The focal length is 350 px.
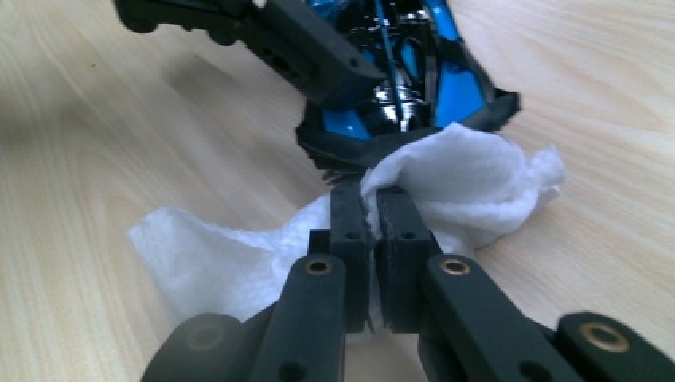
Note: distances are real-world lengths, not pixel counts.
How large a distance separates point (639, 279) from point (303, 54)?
0.386ft

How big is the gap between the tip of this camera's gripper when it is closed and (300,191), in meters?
0.035

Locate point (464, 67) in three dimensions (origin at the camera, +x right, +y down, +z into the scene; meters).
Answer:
(0.044, -0.043, 0.120)

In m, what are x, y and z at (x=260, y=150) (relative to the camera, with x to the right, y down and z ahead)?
(-0.034, -0.018, 0.154)

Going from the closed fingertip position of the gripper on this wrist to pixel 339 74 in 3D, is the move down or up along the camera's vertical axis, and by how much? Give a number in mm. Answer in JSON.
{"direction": "up", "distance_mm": 40}

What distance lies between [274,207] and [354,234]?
7.1 cm

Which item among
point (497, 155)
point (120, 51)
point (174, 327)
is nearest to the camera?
point (497, 155)

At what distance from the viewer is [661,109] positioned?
0.129 metres

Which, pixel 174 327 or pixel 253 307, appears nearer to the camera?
pixel 253 307

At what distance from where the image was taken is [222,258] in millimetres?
93

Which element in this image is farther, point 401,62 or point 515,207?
point 401,62

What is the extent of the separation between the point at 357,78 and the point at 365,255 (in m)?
0.057

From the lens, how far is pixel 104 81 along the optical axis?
0.208m

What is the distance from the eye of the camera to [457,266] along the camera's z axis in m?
0.063

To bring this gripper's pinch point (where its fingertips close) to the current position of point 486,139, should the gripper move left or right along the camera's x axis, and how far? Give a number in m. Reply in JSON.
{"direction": "right", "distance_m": 0.026}

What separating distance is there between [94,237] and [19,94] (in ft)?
0.482

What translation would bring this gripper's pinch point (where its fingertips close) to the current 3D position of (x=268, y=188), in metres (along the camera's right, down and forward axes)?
(-0.037, -0.007, 0.029)

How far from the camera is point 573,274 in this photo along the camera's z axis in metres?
0.104

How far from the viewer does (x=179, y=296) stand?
3.61 inches

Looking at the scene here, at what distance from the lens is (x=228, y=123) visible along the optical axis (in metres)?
0.167

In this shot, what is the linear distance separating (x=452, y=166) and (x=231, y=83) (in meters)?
0.141

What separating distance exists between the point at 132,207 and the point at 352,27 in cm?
11.9

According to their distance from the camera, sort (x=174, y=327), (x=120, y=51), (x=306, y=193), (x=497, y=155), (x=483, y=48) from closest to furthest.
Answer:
(x=497, y=155) < (x=174, y=327) < (x=306, y=193) < (x=483, y=48) < (x=120, y=51)

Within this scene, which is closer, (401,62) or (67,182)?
(401,62)

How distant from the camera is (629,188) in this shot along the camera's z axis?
0.377 ft

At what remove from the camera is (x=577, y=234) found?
0.360ft

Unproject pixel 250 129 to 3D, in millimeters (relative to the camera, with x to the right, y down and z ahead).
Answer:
(-40, -28, 162)
